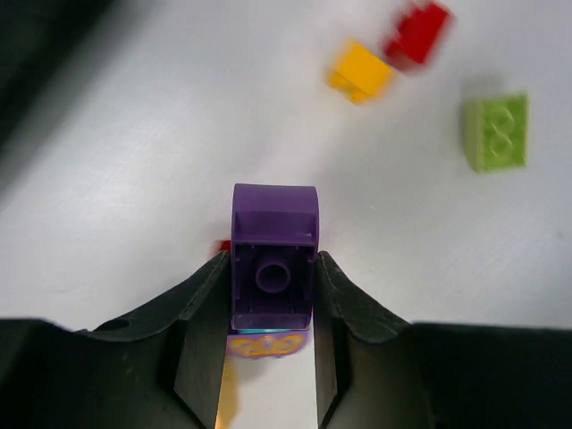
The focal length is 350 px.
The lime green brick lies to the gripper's right.
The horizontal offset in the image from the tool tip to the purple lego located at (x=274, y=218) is 0.1 inches to the right.
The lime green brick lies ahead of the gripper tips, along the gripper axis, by 3.9 inches.
